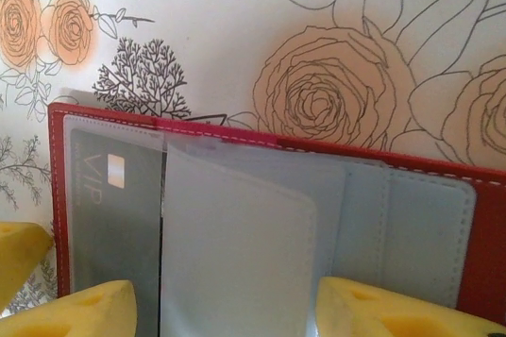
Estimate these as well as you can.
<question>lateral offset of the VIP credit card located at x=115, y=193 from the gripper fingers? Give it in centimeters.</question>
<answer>Looks like 3.9 centimeters to the left.</answer>
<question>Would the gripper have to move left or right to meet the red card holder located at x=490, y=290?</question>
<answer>I'd say right.</answer>
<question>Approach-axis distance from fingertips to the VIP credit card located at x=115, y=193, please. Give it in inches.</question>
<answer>Looks like 1.7 inches.</answer>
